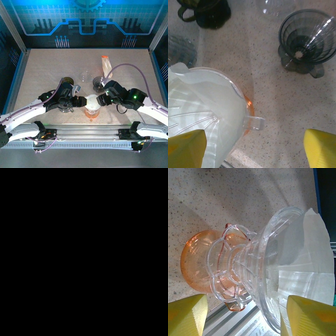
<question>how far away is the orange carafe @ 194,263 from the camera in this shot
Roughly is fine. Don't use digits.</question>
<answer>twenty-two centimetres</answer>
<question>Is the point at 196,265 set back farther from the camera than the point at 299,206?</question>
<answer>no</answer>
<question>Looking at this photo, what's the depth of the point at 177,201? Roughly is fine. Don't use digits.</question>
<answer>twenty centimetres</answer>
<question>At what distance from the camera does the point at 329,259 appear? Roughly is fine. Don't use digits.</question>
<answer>fifteen centimetres</answer>
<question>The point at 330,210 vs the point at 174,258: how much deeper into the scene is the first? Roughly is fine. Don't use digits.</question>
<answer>forty-one centimetres</answer>
